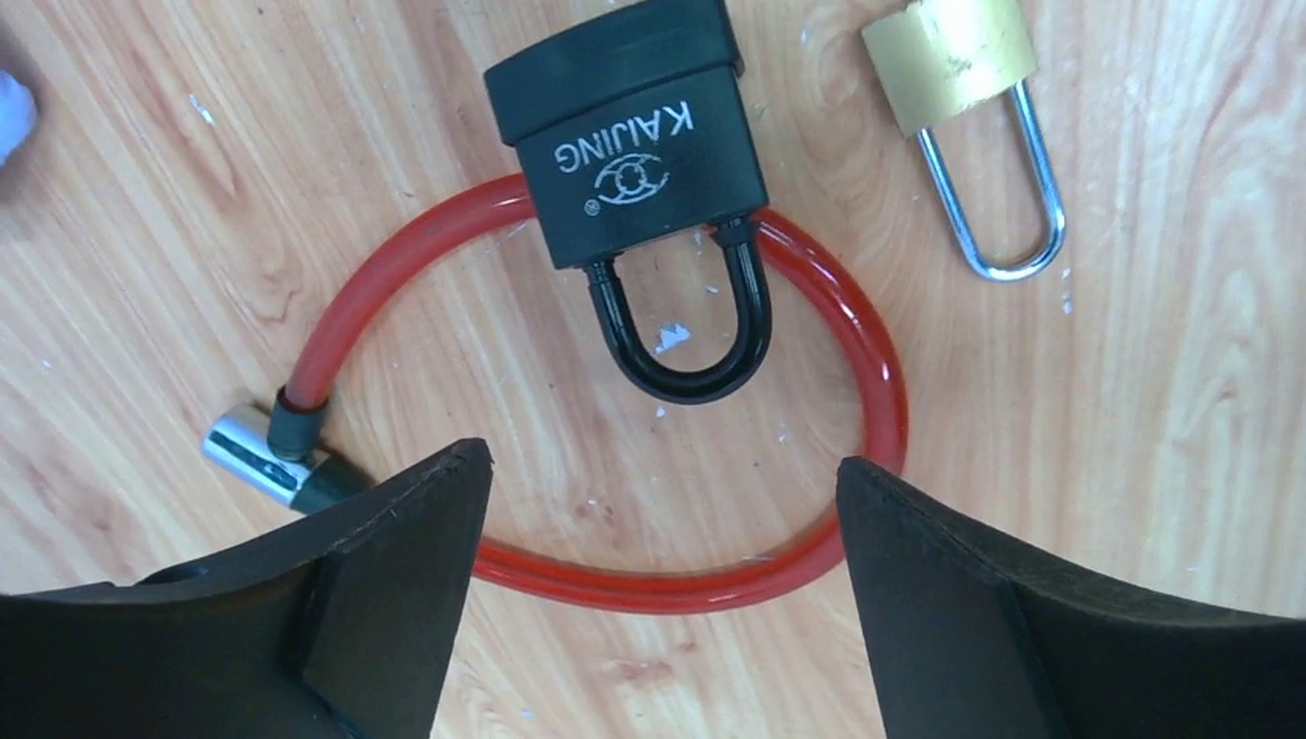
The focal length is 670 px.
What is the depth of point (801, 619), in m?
0.254
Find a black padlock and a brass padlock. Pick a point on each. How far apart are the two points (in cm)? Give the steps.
Black padlock: pixel (613, 99), depth: about 14.1 cm
Brass padlock: pixel (949, 46), depth: about 13.7 cm
Offset across the image: about 7.1 cm
Depth offset = 14.1 - 13.7 = 0.4 cm
Distance = sqrt(offset across the image^2 + depth offset^2) = sqrt(7.1^2 + 0.4^2) = 7.1 cm
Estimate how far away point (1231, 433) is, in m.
0.179
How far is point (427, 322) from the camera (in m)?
0.223
